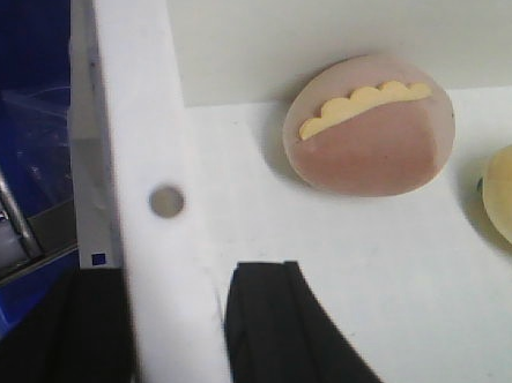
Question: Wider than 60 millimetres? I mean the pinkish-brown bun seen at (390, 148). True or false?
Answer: true

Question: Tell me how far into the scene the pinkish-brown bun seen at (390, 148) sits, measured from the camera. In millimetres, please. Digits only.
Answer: 297

